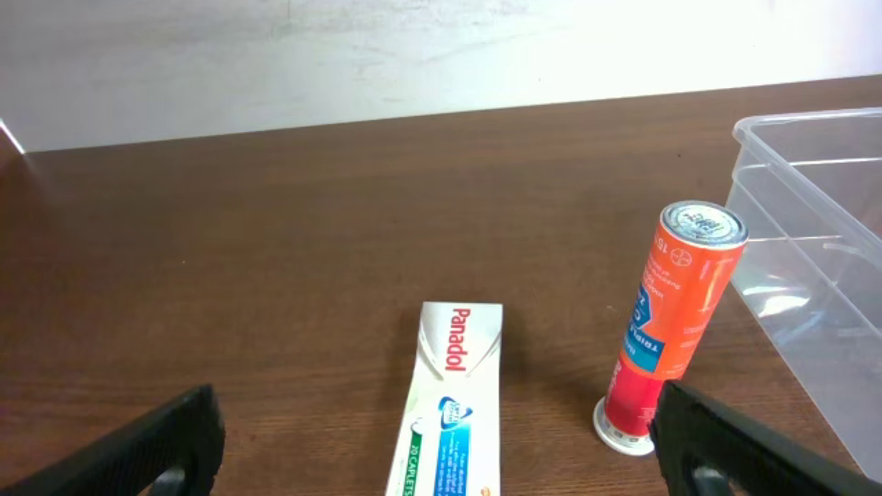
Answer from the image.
Getting the TCP in line with the white Panadol box located at (x=445, y=462) takes zero inches right and four inches down.
In this image, the depth of the white Panadol box located at (x=445, y=462) is roughly eight inches.
